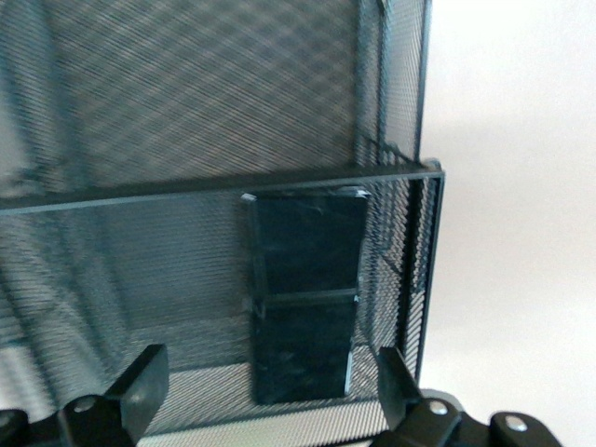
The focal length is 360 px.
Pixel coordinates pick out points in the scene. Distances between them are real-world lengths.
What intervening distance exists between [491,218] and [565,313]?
0.652 feet

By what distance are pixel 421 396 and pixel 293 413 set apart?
194 mm

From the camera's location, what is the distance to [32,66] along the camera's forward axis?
0.24 metres

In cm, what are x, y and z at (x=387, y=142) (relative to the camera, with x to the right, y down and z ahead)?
(6.3, -5.9, 26.0)

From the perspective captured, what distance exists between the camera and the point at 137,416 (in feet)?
0.39

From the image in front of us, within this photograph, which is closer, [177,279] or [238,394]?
[238,394]

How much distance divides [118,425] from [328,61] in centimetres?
28.6

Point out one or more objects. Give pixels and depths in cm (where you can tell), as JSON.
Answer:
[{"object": "long slim black phone", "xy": [303, 298], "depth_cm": 22.3}, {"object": "black mesh basket", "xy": [187, 112]}]

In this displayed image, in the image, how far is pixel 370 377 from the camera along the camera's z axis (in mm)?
307

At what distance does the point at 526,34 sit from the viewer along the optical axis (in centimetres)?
32.1

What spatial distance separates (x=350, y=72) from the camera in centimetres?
30.5

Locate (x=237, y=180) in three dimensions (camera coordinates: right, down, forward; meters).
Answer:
(-0.032, -0.023, 0.188)

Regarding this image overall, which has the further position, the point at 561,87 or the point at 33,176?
the point at 561,87

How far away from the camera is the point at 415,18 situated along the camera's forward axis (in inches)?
7.72

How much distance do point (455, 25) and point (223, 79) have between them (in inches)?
8.08

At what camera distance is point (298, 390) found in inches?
10.02

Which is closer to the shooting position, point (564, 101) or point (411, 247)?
point (411, 247)

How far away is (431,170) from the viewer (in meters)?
0.19
